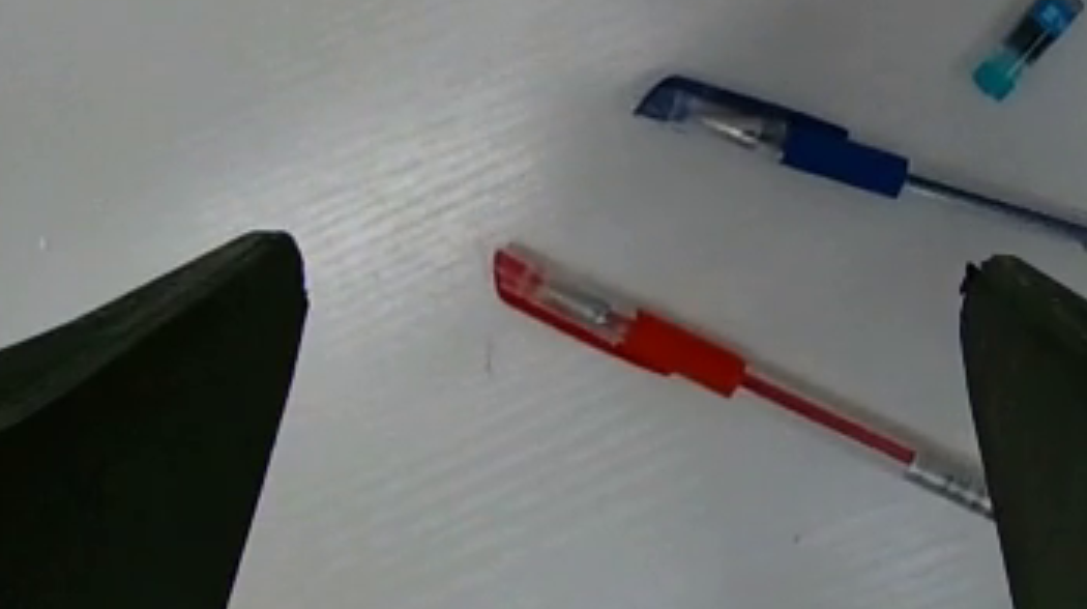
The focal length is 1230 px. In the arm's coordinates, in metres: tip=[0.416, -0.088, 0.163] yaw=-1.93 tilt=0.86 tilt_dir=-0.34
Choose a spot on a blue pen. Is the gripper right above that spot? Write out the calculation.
Blue pen: pixel (787, 138)
Going straight down, the gripper lands at: (668, 190)
Error right in the picture ≈ 0.028 m
Error up in the picture ≈ 0.014 m
Picture right, in the arm's axes = (cos(yaw), sin(yaw)) = (cos(-1.93), sin(-1.93)) = (-0.352, -0.936)
Picture up, in the arm's axes = (-sin(yaw), cos(yaw)) = (0.936, -0.352)
Move = error right * picture right + error up * picture up = 0.028 * (-0.352, -0.936) + 0.014 * (0.936, -0.352) = (0.003, -0.031) m
New position = tip + move = (0.416, -0.088) + (0.003, -0.031) = (0.419, -0.119) m
Length of the move = sqrt(0.003^2 + (-0.031)^2) = 0.031 m
Lined up (within 0.02 m)? 0.031 >= 0.02, so no
